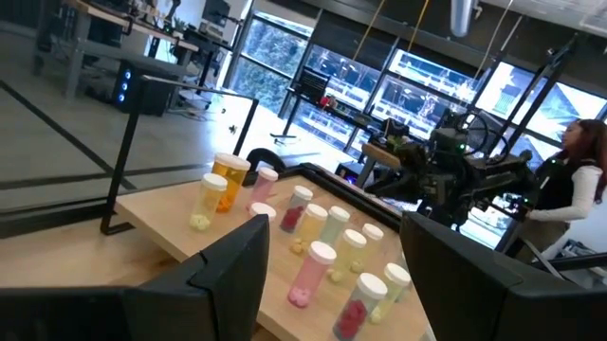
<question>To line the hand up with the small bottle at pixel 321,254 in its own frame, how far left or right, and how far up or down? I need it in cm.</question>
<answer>0.3cm to the right; 11.0cm down</answer>
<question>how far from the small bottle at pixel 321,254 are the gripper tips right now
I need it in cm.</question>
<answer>Approximately 18.0cm</answer>
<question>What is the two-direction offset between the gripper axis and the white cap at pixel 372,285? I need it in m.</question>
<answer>0.047m to the right; 0.130m down</answer>
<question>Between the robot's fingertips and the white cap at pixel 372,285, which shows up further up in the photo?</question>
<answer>The robot's fingertips</answer>
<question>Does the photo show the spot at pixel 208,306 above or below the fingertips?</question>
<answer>Below</answer>
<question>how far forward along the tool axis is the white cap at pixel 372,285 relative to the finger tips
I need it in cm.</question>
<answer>Approximately 12.4cm</answer>
